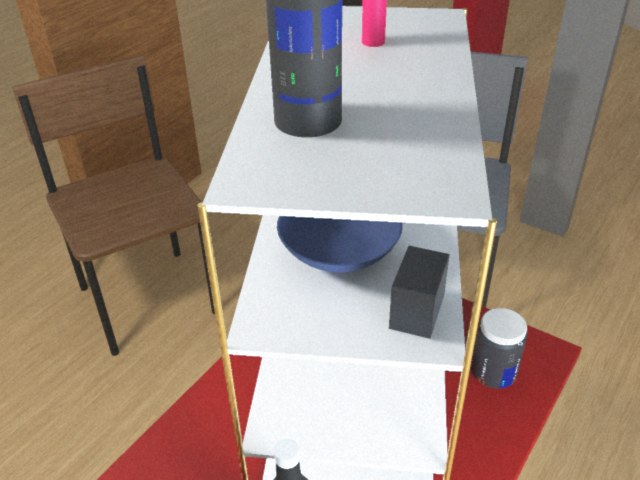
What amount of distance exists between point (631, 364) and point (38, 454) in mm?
1926

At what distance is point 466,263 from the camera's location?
8.973 ft

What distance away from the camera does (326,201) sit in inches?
25.93

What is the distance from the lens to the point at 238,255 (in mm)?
2796

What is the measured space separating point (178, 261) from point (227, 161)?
211.9 centimetres

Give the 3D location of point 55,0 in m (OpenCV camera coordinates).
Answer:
(-0.872, -0.790, 2.286)

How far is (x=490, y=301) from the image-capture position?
2.569 metres

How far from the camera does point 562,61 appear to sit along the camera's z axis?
245.0 cm

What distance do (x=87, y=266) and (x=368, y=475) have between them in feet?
4.346

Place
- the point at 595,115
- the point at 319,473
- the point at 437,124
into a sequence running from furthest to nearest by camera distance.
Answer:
1. the point at 595,115
2. the point at 319,473
3. the point at 437,124

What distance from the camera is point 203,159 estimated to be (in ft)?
10.993

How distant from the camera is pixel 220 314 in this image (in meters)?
0.747

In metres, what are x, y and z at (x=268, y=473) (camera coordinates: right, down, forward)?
(-0.083, 0.378, 1.121)

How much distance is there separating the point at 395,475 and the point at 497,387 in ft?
0.862

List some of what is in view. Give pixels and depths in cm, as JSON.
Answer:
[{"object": "bowl", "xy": [338, 241], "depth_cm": 92.6}, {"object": "block", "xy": [418, 291], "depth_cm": 75.6}]

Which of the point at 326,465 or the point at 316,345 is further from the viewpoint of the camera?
the point at 326,465

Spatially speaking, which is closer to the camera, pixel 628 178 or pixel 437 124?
pixel 437 124

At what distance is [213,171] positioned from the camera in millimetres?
3269
